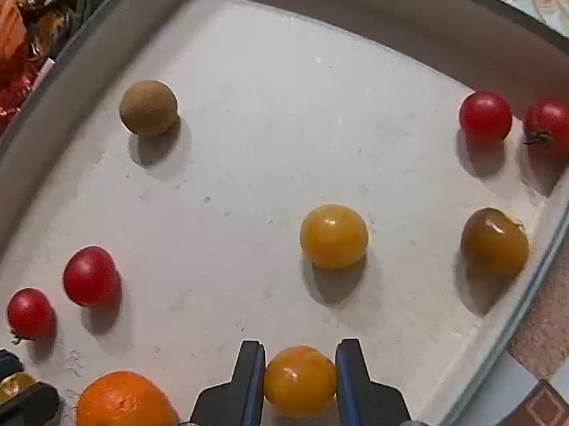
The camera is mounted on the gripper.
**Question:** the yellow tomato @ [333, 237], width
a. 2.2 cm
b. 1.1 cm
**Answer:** a

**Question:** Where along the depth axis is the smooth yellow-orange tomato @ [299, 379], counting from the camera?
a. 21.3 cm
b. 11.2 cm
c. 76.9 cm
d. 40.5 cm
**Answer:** b

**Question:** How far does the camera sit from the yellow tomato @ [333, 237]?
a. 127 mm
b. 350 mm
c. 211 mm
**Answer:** a

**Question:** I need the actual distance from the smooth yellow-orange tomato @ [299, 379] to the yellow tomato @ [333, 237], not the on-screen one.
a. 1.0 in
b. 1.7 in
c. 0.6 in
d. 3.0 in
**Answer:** b

